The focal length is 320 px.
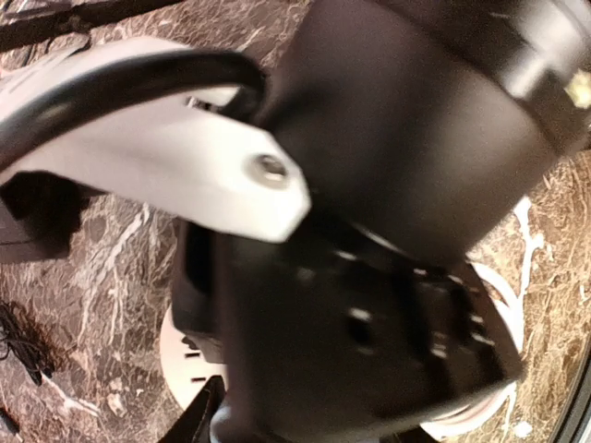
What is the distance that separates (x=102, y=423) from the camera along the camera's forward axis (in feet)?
0.51

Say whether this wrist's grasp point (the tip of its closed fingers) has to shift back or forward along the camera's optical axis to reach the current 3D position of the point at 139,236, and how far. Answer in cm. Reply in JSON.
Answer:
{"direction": "forward", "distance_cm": 7.4}

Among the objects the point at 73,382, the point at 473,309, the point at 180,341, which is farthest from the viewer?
the point at 73,382

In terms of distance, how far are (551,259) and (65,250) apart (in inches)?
10.13

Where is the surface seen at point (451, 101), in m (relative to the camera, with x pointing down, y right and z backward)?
(-0.015, 0.021, -0.034)

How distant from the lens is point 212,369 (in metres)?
0.13

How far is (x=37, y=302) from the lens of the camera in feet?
0.53

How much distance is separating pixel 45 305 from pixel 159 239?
99mm

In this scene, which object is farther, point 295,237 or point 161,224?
point 161,224

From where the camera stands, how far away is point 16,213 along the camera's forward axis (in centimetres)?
4.1

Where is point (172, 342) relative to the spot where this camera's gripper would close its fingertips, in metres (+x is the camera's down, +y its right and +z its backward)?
(0.002, -0.056, -0.042)

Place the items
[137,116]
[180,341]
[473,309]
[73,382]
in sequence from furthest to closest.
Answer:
[73,382]
[180,341]
[473,309]
[137,116]

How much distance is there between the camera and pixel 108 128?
3.2 cm

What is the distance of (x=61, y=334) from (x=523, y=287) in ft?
0.99

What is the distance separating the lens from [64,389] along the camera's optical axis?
157 millimetres

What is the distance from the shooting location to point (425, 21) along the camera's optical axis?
3.1cm

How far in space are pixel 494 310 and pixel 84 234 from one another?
20.2cm

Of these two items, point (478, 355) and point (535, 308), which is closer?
point (478, 355)

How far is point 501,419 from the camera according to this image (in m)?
0.16

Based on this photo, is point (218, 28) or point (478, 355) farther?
point (218, 28)

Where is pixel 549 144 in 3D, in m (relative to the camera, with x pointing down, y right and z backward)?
(-0.012, 0.039, -0.035)

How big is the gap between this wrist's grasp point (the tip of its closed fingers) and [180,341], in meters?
0.07

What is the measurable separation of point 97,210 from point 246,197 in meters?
0.17

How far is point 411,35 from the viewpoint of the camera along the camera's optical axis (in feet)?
0.11

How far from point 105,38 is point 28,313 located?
0.664 feet

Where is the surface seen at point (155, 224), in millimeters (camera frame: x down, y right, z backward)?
(1, -74, -167)

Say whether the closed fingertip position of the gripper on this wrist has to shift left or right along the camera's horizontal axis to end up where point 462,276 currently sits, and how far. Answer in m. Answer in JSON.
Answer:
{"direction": "right", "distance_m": 0.036}
